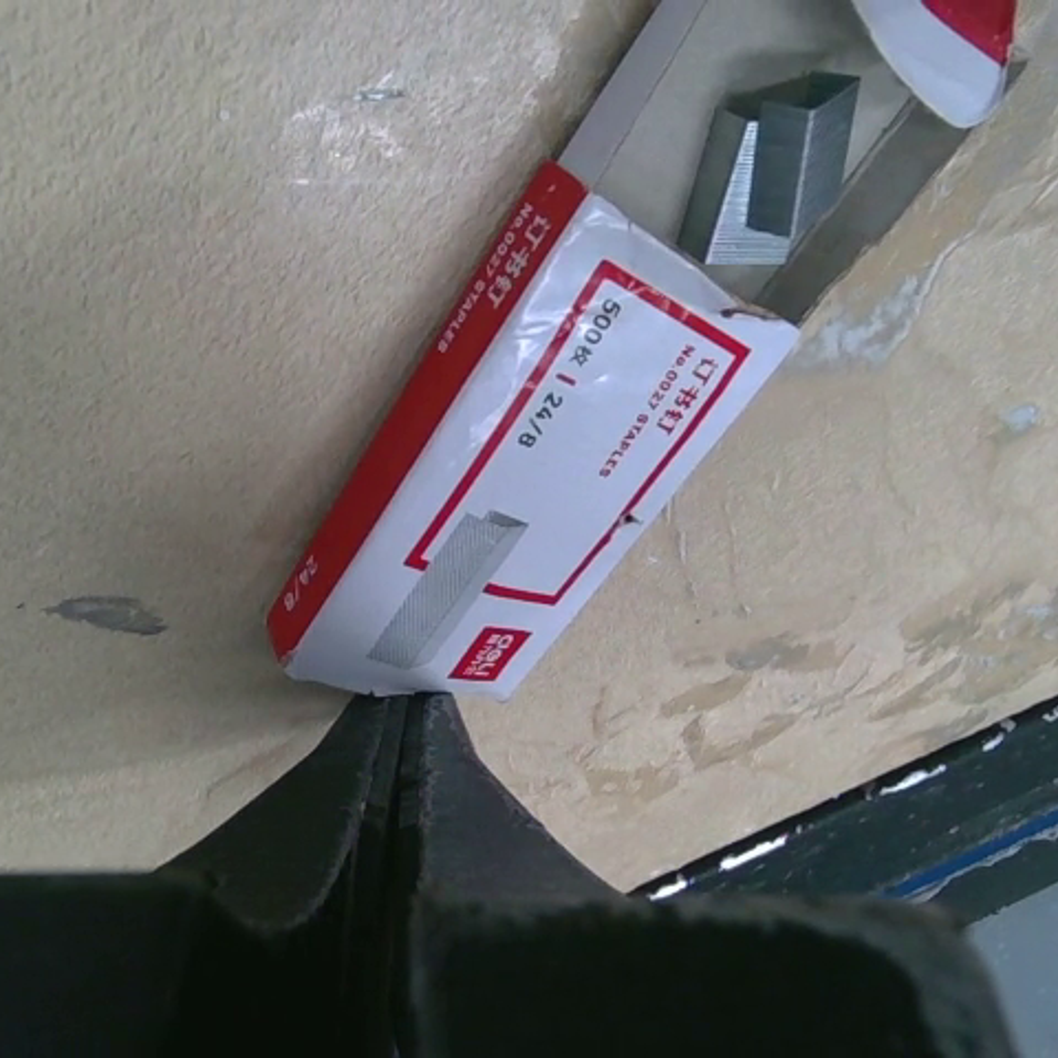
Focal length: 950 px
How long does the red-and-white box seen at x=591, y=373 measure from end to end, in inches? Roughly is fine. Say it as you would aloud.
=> Three inches.
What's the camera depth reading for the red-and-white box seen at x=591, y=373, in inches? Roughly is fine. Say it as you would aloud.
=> Four inches.
